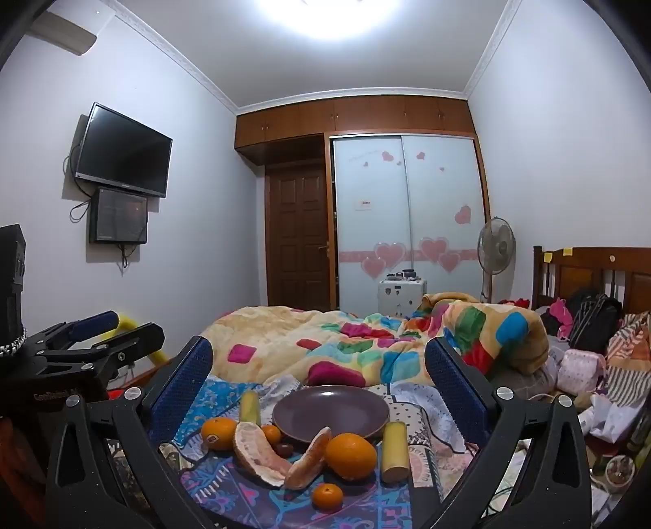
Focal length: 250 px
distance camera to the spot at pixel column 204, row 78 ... 64.3 inches
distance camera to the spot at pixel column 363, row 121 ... 83.3 inches
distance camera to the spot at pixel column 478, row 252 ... 60.4 inches
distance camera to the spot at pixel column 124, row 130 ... 37.2 inches
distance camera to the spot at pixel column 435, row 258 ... 82.0 inches
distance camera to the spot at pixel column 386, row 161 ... 84.6 inches
